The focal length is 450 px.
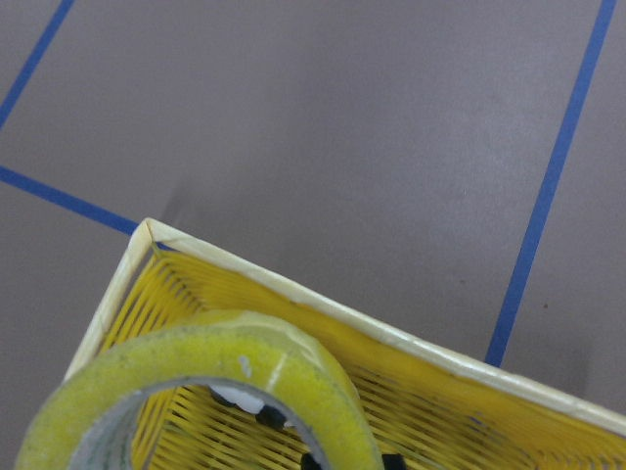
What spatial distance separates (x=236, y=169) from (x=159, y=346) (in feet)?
0.761

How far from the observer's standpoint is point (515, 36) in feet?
1.129

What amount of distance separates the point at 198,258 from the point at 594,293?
255 mm

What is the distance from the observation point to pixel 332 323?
240 mm

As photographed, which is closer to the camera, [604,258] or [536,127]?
[604,258]

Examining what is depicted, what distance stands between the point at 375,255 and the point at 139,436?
7.26 inches

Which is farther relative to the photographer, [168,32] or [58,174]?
[168,32]

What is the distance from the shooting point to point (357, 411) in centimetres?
11.4

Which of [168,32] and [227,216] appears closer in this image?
[227,216]

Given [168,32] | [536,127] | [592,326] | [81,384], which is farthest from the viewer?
[168,32]

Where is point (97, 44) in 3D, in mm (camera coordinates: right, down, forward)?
(-172, -150, 358)

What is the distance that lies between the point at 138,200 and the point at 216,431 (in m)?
0.167

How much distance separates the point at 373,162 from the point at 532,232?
11.9cm

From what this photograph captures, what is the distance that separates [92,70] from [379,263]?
0.878 ft

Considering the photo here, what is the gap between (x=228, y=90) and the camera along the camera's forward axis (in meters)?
0.344

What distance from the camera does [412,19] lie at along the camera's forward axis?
13.84 inches

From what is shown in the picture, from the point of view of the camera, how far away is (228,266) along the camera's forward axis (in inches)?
9.59

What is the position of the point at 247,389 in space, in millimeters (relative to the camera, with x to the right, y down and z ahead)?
(-16, 38, 111)

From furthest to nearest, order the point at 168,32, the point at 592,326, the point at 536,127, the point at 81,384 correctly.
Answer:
the point at 168,32
the point at 536,127
the point at 592,326
the point at 81,384

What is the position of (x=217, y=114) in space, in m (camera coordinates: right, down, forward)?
(-0.072, -0.090, 0.340)

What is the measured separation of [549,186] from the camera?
1.034ft

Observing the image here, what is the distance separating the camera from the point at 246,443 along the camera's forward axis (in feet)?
0.913

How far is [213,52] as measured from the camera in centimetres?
35.2
